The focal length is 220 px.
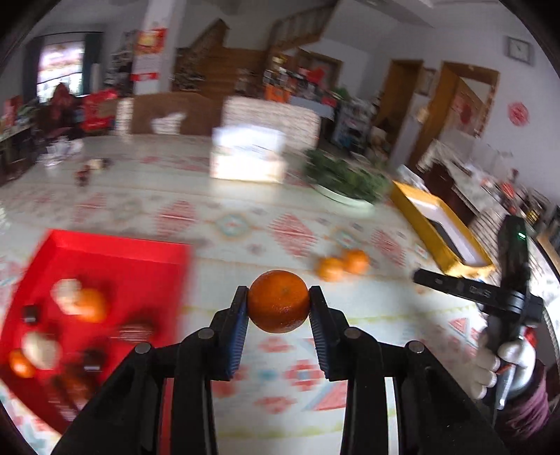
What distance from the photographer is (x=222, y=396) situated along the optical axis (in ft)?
0.469

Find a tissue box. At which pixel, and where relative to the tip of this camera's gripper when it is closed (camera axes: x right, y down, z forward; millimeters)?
(247, 158), offset (-61, -184, 260)

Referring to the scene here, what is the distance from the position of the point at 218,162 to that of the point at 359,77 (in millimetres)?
5060

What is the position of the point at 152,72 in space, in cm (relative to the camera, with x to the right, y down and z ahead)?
(-140.8, -182.1, 155.5)

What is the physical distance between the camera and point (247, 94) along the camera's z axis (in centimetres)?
280.9

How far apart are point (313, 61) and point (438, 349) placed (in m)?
5.067

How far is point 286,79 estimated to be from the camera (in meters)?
2.333

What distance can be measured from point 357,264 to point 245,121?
778 mm

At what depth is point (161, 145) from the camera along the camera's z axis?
512 millimetres

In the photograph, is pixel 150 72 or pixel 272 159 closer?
pixel 272 159

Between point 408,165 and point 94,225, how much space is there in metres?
3.176

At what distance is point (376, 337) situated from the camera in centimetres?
21.6

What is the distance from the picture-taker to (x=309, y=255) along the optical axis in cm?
30.2

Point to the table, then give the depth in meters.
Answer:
[245, 224], 0.323 meters

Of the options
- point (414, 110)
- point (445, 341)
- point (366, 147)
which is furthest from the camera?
point (366, 147)

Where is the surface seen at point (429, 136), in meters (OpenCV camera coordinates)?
(1.961, -1.297, 2.075)

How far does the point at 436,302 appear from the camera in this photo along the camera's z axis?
10.78 inches

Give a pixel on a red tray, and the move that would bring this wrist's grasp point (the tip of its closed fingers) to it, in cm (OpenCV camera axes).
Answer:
(116, 252), offset (-20.4, -1.4, 8.2)

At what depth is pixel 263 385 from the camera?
159 millimetres

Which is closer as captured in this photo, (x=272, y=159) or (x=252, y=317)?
(x=252, y=317)
